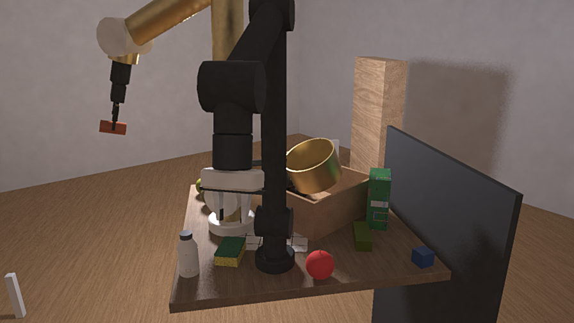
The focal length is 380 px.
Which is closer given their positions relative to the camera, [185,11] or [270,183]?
[270,183]

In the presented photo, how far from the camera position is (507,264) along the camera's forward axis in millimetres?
947

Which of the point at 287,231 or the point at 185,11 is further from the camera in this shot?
the point at 185,11

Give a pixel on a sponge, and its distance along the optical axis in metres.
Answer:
[230,251], 0.962 metres

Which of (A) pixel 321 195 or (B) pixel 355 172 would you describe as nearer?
(B) pixel 355 172

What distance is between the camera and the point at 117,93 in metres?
1.135

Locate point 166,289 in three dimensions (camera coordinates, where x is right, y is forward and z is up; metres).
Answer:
(-0.722, 2.264, -0.768)

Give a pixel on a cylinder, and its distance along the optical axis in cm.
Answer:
(108, 127), 117.7 cm

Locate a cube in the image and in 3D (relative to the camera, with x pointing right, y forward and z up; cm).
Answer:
(423, 257), at (33.7, 93.3, -23.7)

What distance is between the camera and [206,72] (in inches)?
21.31

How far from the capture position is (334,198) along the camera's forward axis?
1.090m

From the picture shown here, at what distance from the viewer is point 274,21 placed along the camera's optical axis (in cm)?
71.5

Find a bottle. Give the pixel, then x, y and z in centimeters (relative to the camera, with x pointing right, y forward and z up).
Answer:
(188, 255), at (-23.6, 89.8, -22.4)

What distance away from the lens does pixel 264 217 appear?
901 millimetres

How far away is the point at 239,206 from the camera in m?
1.106

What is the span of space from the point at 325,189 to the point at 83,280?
76.57 inches

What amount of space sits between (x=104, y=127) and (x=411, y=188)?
3.503 ft

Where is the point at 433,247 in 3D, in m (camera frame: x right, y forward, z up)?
(0.490, 1.260, -0.286)

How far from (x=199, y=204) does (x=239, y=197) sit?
303 mm

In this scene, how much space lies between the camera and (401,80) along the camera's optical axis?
2487 millimetres

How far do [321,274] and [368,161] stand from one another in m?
2.031
